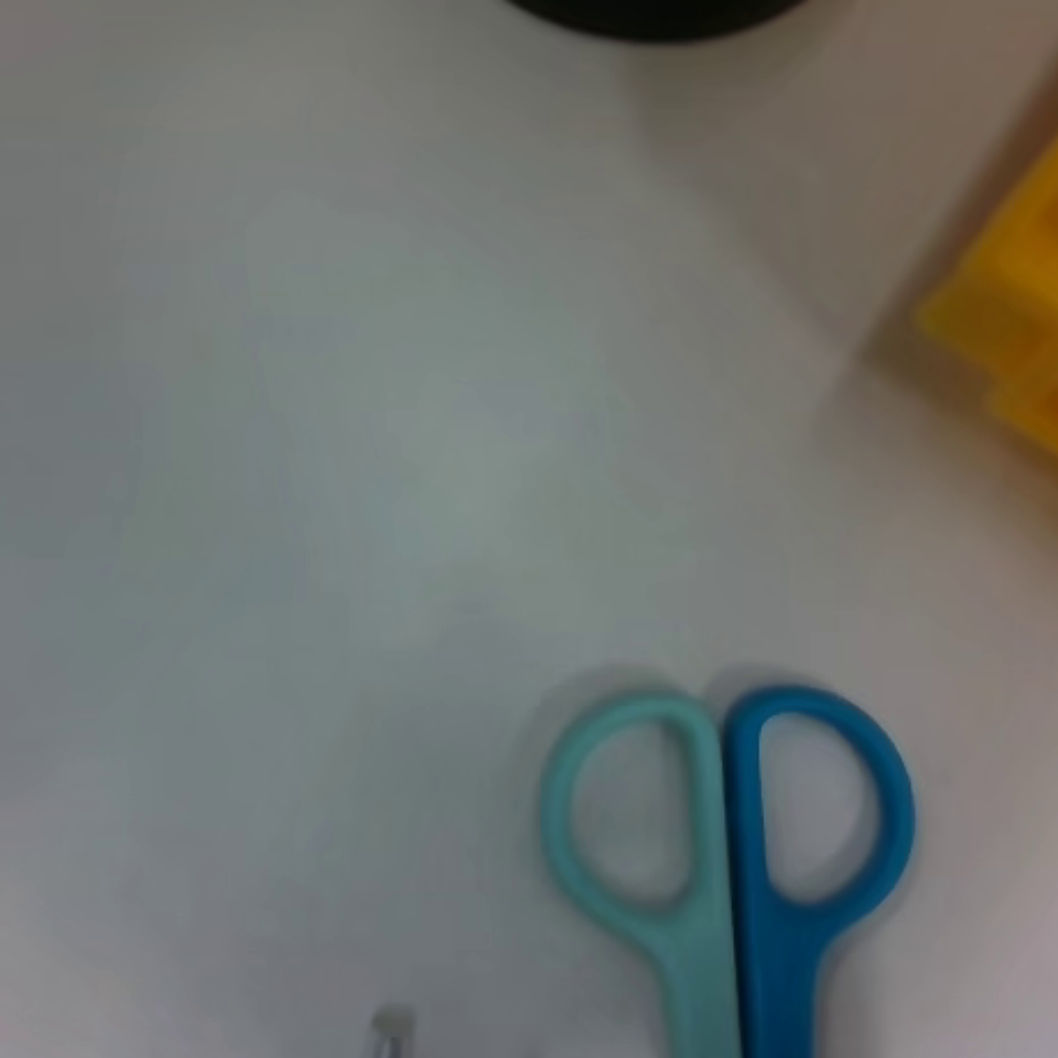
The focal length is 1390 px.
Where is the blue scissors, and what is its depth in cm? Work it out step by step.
Pixel: (732, 925)
Opposite edges: (557, 879), (898, 879)
Span in pixels = 898 - 557 = 341 px
Physical span: about 4.7 cm
Distance from the camera = focal length * physical span / span in pixels = 1390 * 4.7 / 341 = 19.2 cm
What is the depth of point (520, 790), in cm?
20.0
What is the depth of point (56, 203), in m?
0.21
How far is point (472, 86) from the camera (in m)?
0.22
